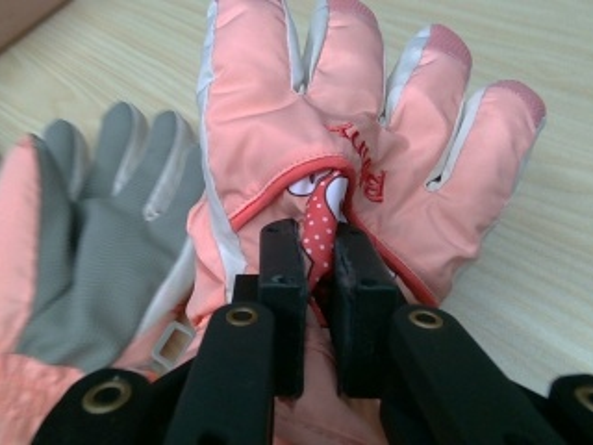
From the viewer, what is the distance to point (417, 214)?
135 mm

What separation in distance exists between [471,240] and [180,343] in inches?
4.75

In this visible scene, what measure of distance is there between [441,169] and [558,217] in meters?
0.08

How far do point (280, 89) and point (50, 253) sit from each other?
0.12 m

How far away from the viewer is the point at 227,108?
0.11 meters

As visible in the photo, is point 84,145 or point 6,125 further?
point 6,125

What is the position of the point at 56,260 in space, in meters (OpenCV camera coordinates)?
(-0.098, 0.016, 0.157)

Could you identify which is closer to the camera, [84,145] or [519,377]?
[519,377]

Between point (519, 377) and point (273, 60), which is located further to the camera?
point (519, 377)

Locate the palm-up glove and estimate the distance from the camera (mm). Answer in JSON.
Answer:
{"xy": [76, 269], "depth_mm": 161}

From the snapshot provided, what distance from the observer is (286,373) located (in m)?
0.08

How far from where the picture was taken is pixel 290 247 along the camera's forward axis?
0.09 meters

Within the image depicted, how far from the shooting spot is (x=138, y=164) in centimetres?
21.0

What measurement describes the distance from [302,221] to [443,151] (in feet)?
0.24

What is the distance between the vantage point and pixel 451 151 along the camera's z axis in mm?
149

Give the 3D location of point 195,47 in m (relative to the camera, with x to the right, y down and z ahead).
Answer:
(-0.072, -0.124, 0.279)

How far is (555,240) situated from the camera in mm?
187

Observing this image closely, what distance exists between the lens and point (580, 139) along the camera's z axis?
207mm
